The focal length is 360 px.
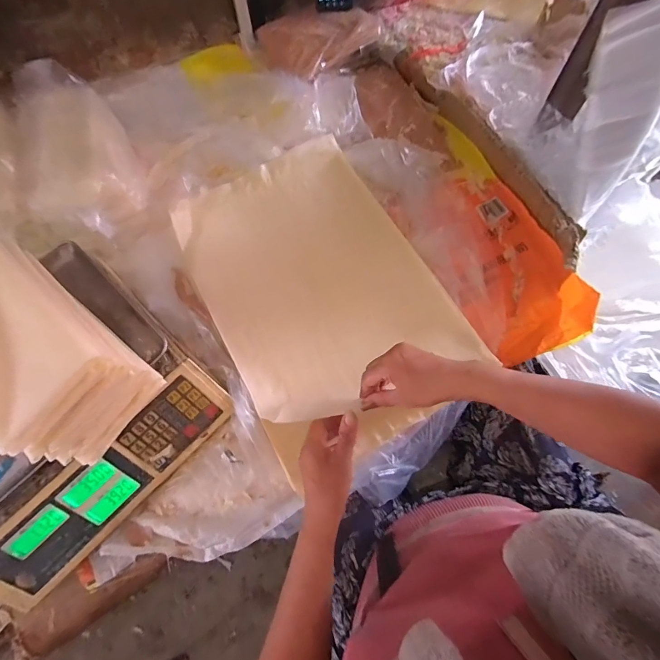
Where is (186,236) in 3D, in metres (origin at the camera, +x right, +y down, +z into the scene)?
(-0.232, -0.151, 0.584)

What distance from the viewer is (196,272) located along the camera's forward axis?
1.839ft

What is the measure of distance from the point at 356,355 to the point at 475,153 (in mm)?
440

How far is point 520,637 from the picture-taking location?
23.0 centimetres

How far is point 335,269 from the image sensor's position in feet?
1.927

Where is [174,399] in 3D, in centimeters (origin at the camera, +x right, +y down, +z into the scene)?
(-19.6, 8.7, 45.6)

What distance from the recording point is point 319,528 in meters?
0.382

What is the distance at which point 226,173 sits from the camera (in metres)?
0.652

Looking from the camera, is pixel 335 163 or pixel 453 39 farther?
pixel 453 39

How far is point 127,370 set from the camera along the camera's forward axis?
1.210 feet

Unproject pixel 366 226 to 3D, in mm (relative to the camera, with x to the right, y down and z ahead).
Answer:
(61, -173, 605)

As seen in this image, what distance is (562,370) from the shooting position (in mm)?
780

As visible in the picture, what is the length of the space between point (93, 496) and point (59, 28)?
1.051 meters

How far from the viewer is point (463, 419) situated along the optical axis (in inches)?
24.40

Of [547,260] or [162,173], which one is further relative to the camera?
[162,173]

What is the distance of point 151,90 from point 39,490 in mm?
731

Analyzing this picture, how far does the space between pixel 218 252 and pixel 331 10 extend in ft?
1.979

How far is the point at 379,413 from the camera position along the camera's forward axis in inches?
20.14

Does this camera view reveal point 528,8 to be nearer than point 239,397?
No

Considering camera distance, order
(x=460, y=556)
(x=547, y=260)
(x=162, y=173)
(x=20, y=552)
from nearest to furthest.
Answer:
1. (x=460, y=556)
2. (x=20, y=552)
3. (x=547, y=260)
4. (x=162, y=173)

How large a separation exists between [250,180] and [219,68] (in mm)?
296

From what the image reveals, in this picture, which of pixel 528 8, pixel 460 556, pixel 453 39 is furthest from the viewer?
pixel 528 8

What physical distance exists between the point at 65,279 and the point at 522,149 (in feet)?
2.230
